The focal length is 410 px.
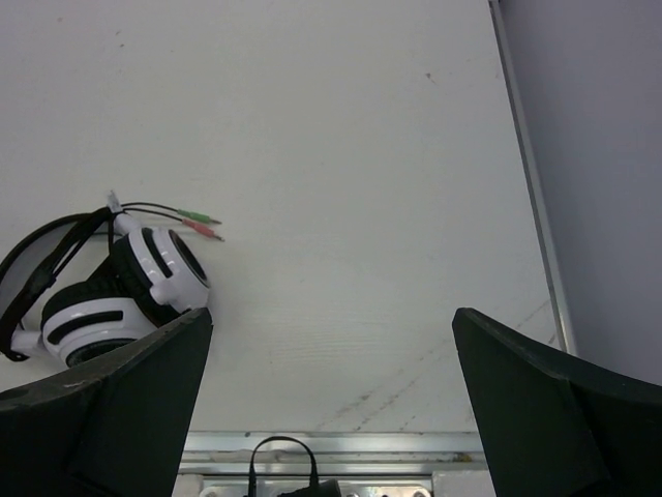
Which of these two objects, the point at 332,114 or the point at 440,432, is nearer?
the point at 440,432

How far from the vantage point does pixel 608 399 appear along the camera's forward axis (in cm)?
6.7

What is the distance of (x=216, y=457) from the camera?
362mm

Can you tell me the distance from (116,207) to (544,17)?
0.588 meters

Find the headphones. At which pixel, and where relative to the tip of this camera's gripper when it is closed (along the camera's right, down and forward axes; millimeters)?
[112,292], offset (-180, 10, 179)

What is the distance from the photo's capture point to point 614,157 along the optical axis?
1.351 ft

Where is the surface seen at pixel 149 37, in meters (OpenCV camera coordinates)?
(-0.261, -0.298, 0.562)

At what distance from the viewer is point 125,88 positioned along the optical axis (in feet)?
1.724

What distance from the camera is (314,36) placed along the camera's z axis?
1.871 ft

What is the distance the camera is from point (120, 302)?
32.6 cm

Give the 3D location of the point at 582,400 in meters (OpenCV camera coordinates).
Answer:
(0.045, 0.027, 0.074)

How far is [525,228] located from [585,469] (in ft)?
1.407

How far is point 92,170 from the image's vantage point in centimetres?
47.6

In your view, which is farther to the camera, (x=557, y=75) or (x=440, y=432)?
(x=557, y=75)

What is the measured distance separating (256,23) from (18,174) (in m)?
0.366

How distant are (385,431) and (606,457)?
13.17 inches

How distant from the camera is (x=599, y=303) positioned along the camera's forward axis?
0.420m

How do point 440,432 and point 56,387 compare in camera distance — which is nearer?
point 56,387
